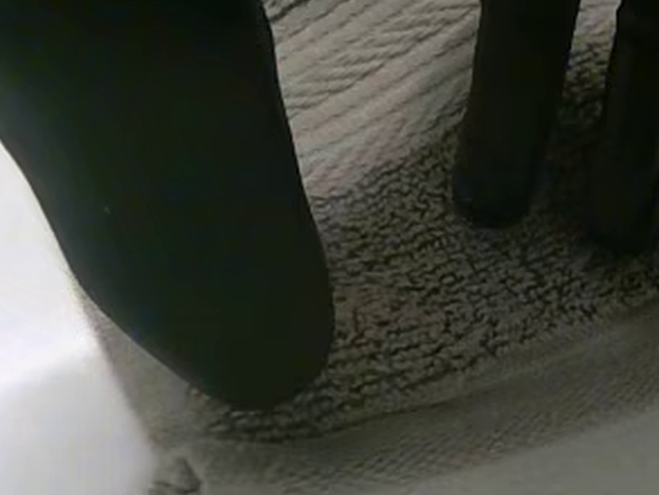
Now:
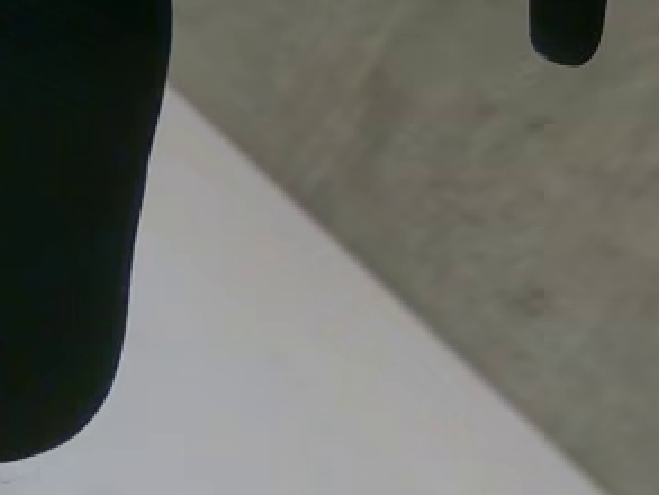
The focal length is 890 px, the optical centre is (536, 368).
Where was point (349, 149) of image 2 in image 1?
out of view
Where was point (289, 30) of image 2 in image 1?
out of view
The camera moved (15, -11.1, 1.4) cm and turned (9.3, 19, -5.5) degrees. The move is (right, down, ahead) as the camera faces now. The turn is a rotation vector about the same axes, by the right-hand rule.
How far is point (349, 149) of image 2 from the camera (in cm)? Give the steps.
In image 1: out of view, so can't triangulate
Depth by eye: about 66.6 cm
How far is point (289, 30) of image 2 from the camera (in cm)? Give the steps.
In image 1: out of view, so can't triangulate
Depth by eye: about 66.2 cm
